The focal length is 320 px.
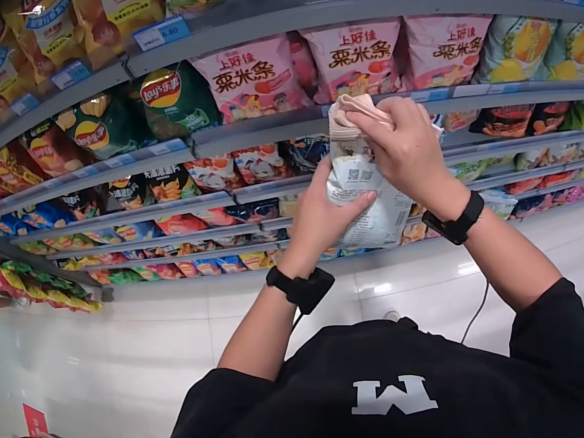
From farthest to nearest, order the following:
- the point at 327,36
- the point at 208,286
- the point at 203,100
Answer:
the point at 208,286, the point at 203,100, the point at 327,36

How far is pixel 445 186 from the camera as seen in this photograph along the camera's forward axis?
0.341m

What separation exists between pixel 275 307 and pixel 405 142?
26.4 centimetres

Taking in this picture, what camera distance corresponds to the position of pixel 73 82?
39.1 cm

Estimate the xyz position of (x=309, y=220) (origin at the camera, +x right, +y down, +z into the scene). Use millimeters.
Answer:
(23, 2, 422)

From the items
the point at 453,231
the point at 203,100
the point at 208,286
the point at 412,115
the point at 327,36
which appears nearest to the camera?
the point at 412,115

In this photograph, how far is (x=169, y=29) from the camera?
347mm

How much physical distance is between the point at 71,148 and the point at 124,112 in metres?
0.163

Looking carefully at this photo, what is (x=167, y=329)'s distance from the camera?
1675mm

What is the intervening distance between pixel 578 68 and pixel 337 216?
58.8 cm

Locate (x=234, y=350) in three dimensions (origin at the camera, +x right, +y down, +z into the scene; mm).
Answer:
(-84, 183, 409)

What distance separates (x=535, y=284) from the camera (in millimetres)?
310

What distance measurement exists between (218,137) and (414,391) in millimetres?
553

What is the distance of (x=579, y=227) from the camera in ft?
4.332

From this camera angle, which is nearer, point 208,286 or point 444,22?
point 444,22

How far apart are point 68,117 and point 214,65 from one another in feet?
1.045

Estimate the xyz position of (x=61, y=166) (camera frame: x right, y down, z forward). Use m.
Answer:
(-0.539, -0.104, 0.582)

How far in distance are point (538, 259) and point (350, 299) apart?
1337 millimetres

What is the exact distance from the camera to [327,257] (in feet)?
4.548

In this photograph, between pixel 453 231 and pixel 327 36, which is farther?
pixel 327 36

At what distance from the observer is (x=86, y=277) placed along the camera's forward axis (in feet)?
5.190

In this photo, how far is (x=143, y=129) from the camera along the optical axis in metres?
0.606
